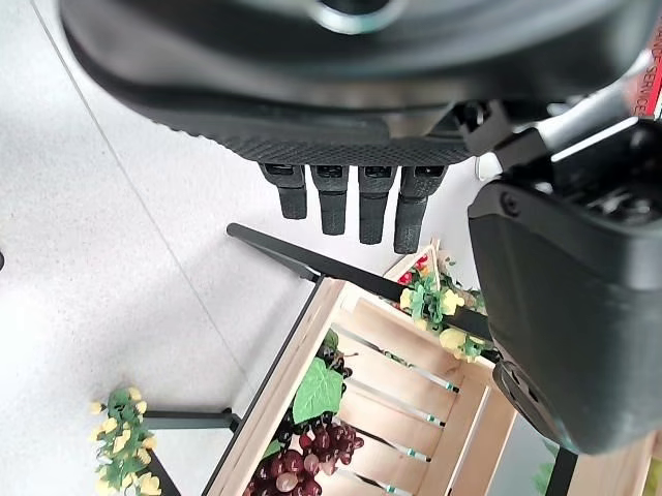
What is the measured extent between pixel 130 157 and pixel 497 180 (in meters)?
0.641

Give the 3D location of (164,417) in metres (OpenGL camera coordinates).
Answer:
(-0.396, -0.346, -0.685)

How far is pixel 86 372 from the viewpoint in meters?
0.572

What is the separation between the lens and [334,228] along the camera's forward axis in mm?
172

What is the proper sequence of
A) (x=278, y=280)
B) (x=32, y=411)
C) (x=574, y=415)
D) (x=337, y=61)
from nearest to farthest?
(x=337, y=61)
(x=574, y=415)
(x=32, y=411)
(x=278, y=280)

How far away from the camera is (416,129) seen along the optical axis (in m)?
0.061

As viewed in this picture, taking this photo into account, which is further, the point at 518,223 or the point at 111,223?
the point at 111,223

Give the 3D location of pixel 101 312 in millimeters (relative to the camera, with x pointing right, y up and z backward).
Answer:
(-443, -96, -568)

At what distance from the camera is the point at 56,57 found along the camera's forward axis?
441 mm

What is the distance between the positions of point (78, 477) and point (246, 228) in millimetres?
586

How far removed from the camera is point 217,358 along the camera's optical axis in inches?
30.57

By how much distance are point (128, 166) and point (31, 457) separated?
0.537 metres

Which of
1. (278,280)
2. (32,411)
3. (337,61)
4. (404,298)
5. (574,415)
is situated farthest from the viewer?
(278,280)

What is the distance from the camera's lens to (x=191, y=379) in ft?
2.420

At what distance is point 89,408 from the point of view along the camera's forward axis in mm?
589

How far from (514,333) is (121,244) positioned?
0.662m

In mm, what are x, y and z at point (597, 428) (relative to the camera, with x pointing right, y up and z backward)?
(50, -34, -63)

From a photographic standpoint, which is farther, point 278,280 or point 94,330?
point 278,280

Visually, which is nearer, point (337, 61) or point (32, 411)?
point (337, 61)

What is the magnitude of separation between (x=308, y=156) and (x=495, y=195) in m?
0.052

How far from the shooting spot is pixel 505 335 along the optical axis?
0.078m

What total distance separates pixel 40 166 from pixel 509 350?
2.114 ft

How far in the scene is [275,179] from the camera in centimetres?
13.4
